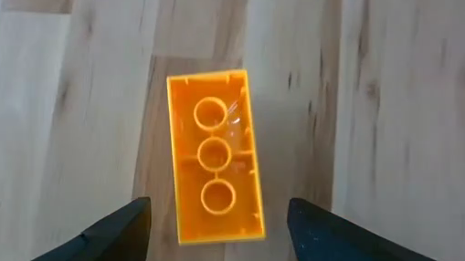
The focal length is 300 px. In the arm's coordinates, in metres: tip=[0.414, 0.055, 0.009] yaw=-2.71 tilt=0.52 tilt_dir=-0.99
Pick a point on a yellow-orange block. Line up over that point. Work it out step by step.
Yellow-orange block: pixel (215, 168)
Where the gripper would land: (225, 212)
Offset right in the image ≈ -0.003 m
Offset up in the image ≈ 0.017 m
Image right, in the arm's axes = (cos(yaw), sin(yaw)) = (cos(-2.71), sin(-2.71)) = (-0.908, -0.418)
Image up, in the arm's axes = (-sin(yaw), cos(yaw)) = (0.418, -0.908)
Move = offset right * image right + offset up * image up = -0.003 * (-0.908, -0.418) + 0.017 * (0.418, -0.908) = (0.010, -0.014) m
New position = tip + move = (0.414, 0.055) + (0.010, -0.014) = (0.424, 0.041) m
Length of the move = sqrt(0.010^2 + (-0.014)^2) = 0.017 m
Lined up before moving (within 0.02 m)? 0.017 < 0.02, so yes
